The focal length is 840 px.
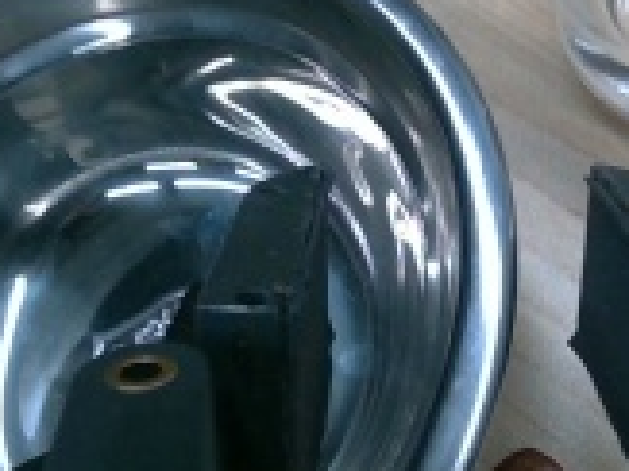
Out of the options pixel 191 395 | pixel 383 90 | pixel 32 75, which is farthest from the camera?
pixel 32 75

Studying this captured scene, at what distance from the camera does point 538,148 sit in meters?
0.16

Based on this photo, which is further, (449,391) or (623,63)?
(623,63)

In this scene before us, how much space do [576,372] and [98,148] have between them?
0.322ft

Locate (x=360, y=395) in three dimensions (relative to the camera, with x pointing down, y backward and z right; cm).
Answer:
(2.5, -13.3, 0.8)

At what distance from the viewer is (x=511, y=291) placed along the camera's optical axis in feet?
0.34

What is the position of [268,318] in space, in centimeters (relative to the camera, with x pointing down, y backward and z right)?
(0.7, -7.3, -0.4)

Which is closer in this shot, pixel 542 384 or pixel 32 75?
pixel 542 384

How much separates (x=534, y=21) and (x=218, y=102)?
0.07 meters

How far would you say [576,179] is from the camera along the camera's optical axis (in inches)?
6.06

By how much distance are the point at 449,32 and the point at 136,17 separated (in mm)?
66

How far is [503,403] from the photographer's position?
141mm

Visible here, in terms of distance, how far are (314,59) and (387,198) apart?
2.7 centimetres

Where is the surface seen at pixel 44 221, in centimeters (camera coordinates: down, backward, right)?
(-0.3, -16.7, -5.2)

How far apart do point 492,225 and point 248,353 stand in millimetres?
45

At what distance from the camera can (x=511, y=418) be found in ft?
0.46

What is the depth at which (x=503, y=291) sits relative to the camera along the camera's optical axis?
0.10 metres

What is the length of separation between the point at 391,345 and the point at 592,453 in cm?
3.6

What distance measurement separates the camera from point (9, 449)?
0.15 metres

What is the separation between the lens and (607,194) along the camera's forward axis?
0.09m

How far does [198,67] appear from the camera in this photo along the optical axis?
15.7cm

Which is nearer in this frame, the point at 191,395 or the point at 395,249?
the point at 191,395

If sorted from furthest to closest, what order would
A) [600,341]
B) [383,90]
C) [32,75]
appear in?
[32,75] > [383,90] > [600,341]
